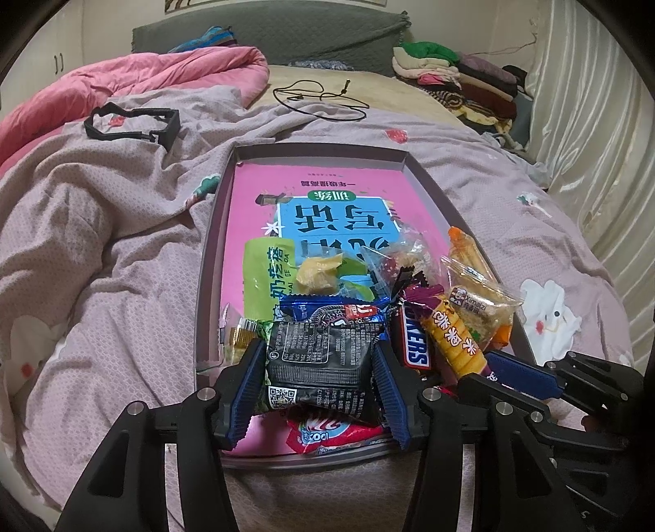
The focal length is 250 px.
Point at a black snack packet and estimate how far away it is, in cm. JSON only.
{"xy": [315, 364], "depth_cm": 10.4}
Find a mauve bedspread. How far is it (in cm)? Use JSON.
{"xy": [105, 244], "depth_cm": 19.0}
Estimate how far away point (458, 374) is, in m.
0.116
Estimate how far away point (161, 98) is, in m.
0.299
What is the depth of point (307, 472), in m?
0.110
